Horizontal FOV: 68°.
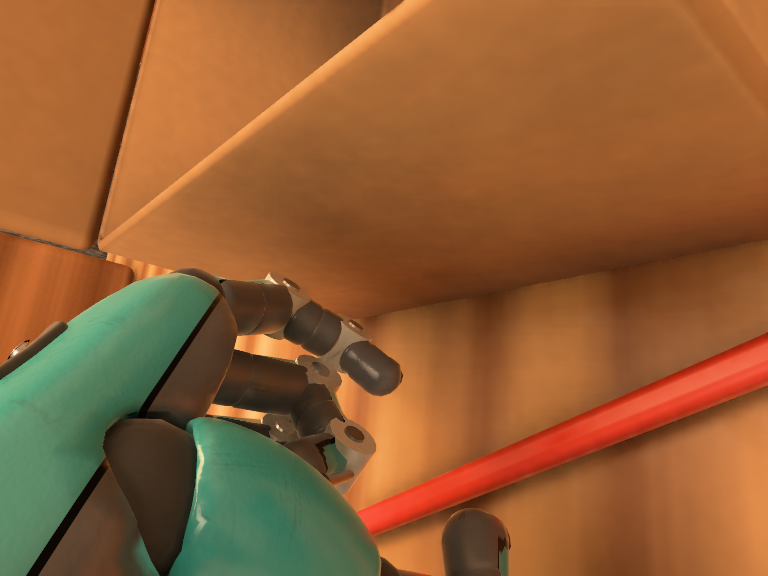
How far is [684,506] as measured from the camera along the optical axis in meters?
0.111

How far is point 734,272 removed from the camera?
0.114 m

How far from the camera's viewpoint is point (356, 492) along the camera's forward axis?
185mm

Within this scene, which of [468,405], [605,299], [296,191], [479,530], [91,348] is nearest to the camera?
[91,348]

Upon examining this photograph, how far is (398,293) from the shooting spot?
16.9 centimetres

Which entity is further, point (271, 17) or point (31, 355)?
point (271, 17)

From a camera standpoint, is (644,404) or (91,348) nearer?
(91,348)

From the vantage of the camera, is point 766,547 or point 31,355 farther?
point 766,547

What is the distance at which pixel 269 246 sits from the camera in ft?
0.455

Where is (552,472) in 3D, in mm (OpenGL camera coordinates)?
(40, -44, -134)

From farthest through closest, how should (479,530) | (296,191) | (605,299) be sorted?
(605,299) → (296,191) → (479,530)

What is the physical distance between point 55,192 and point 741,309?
164 mm

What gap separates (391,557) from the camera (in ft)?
0.545

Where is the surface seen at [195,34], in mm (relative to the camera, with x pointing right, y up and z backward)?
(-61, 82, -184)

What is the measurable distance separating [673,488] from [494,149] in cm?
7.8

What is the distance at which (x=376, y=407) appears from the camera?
188mm

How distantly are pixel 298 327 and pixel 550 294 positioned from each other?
0.068 m

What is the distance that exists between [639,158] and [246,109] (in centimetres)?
14.2

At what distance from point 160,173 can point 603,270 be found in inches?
4.99

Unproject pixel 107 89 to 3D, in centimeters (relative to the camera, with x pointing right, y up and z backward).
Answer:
(-7.9, 5.7, -16.2)

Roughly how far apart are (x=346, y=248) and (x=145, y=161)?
7.4 centimetres

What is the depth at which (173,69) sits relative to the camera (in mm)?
177

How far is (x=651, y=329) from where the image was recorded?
0.124 metres
